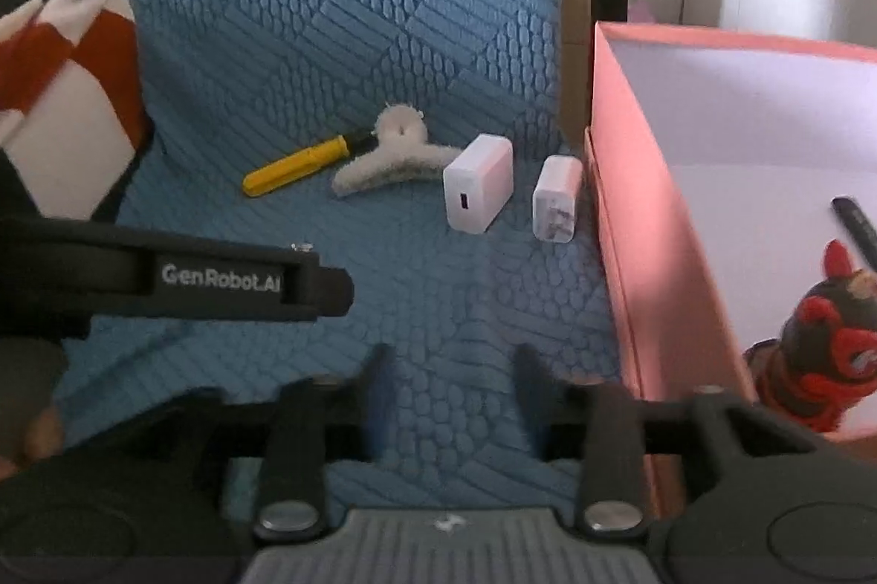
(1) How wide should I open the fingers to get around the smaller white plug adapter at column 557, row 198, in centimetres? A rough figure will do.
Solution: 3 cm
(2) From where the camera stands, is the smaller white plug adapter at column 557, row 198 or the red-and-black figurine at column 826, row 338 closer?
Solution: the red-and-black figurine
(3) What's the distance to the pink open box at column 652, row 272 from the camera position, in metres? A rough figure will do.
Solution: 0.22 m
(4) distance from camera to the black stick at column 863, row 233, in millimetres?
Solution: 324 mm
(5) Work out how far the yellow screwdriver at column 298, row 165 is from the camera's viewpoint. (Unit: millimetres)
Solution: 441 mm
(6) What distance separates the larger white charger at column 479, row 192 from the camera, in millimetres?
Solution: 367 mm
